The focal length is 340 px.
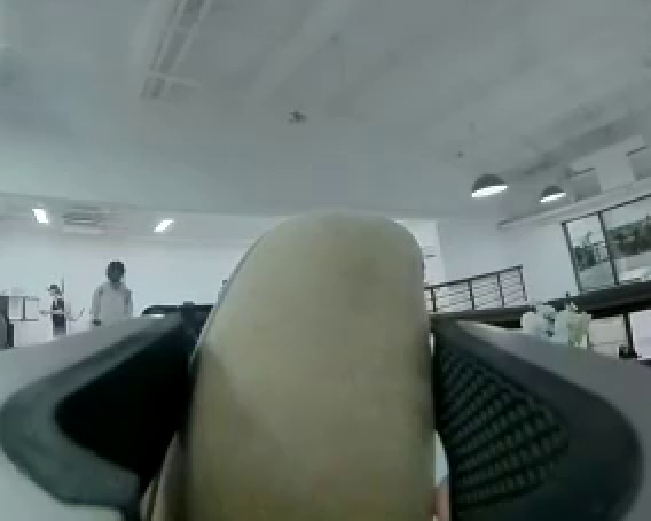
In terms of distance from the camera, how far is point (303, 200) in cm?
447.9

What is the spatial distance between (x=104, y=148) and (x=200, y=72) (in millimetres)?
1361

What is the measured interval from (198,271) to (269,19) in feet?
20.399

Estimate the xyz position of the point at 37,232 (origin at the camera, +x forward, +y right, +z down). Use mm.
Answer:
(6037, -5966, -209)

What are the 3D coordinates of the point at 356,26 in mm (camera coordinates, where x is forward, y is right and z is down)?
(2769, 319, -2191)

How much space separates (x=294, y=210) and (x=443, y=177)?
9.764 ft

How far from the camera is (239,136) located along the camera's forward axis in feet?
12.955

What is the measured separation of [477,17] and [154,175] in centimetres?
385.3

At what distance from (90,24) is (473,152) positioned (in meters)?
5.869

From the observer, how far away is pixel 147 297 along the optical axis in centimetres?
719.3

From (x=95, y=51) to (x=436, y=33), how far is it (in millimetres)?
3470

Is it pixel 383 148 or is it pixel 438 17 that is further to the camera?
pixel 383 148

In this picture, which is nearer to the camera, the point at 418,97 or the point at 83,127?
the point at 83,127

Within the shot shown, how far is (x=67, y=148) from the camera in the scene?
9.957 feet

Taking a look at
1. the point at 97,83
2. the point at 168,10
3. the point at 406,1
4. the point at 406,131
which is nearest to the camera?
the point at 168,10

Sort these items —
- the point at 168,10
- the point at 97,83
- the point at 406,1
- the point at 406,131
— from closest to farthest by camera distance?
1. the point at 168,10
2. the point at 406,1
3. the point at 97,83
4. the point at 406,131

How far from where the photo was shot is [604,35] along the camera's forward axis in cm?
281.4

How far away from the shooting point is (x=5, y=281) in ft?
18.726

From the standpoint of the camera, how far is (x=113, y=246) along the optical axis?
684.2 centimetres

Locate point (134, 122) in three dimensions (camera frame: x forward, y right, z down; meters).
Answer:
(3.317, -2.156, -1.429)

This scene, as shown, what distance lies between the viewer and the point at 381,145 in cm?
506.4

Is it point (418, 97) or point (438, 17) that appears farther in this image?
point (418, 97)

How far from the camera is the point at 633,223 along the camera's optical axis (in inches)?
227.86
